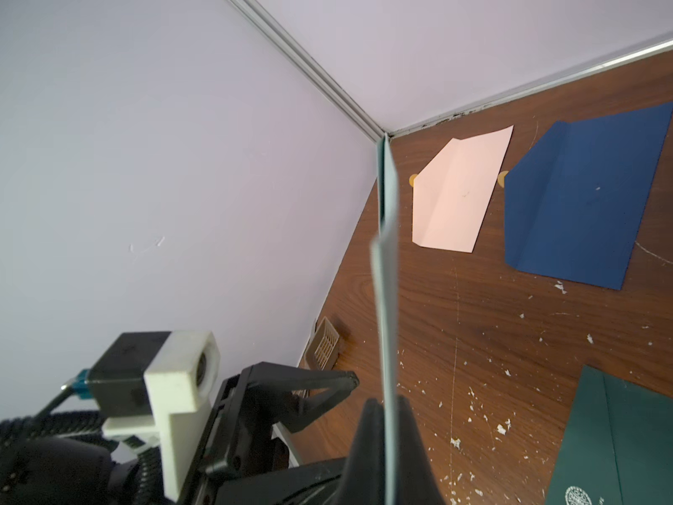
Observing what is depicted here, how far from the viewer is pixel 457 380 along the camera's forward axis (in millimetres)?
369

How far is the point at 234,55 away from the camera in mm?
642

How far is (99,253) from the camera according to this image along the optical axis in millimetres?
564

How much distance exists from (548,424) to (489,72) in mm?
540

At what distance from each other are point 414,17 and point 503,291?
45.7 cm

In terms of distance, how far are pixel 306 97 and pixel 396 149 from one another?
26.9 cm

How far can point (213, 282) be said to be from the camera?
65.1 centimetres

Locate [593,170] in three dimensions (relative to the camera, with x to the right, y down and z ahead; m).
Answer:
(0.343, -0.102, 0.331)

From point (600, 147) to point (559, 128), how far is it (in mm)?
73

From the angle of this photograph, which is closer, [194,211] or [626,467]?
[626,467]

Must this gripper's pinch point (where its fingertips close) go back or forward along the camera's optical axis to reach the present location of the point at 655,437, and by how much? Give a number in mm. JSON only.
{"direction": "forward", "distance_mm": 113}

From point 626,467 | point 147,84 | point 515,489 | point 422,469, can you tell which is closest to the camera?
point 422,469

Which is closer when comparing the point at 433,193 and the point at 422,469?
the point at 422,469

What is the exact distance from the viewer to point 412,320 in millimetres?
478

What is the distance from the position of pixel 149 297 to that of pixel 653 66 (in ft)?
2.92

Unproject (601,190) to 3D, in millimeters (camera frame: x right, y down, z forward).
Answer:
(337, -74, 314)

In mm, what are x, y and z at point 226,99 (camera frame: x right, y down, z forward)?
(-228, -305, 640)

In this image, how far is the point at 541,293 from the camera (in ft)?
1.08

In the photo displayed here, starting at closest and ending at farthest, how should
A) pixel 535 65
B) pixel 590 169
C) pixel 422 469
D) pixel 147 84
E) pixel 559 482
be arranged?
pixel 422 469 < pixel 559 482 < pixel 590 169 < pixel 535 65 < pixel 147 84

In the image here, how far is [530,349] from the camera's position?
1.040ft

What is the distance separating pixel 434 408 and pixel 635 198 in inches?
13.78

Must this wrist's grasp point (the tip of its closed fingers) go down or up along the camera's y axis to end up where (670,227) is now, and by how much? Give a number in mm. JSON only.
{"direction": "up", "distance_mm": 76}

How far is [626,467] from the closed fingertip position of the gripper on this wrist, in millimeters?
299

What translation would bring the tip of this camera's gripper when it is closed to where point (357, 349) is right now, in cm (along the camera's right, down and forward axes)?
(3.3, 13.0, 47.1)

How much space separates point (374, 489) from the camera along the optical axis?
61 mm

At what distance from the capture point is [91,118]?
544mm
